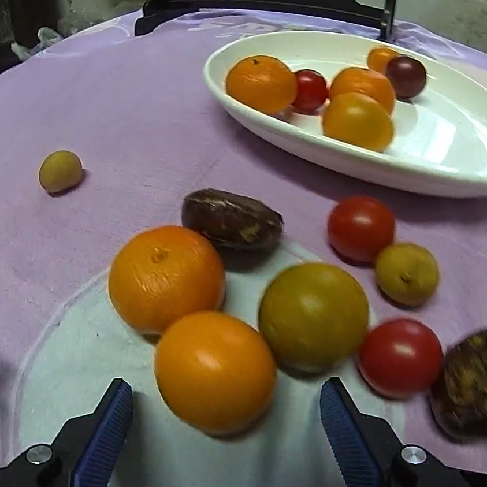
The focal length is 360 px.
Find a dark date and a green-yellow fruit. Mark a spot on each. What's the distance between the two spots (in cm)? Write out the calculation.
Dark date: at (231, 224), depth ≈ 13.4 cm
Green-yellow fruit: at (312, 313), depth ≈ 10.6 cm
Gap in the image plane ≈ 4.1 cm
Depth gap = 13.4 - 10.6 = 2.8 cm
Distance = √(gap in the image plane² + depth gap²) = √(4.1² + 2.8²) = 5.0 cm
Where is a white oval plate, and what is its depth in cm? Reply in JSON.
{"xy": [456, 155], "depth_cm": 19.7}
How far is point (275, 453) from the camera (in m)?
0.112
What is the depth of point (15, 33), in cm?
100.7
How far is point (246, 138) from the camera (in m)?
0.213
